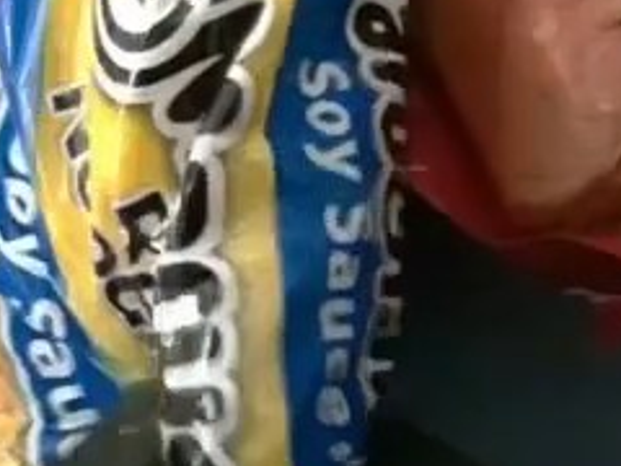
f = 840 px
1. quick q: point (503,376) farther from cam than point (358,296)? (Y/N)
Y
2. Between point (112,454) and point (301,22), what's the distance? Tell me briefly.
About 44 mm apart.
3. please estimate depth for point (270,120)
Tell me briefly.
The depth is 72 mm.
